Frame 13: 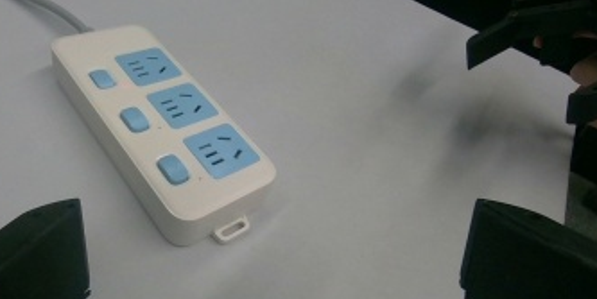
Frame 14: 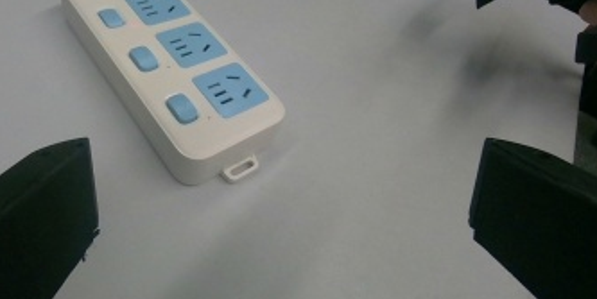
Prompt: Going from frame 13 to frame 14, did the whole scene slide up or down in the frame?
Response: up

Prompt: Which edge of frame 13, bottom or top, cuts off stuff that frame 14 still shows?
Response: bottom

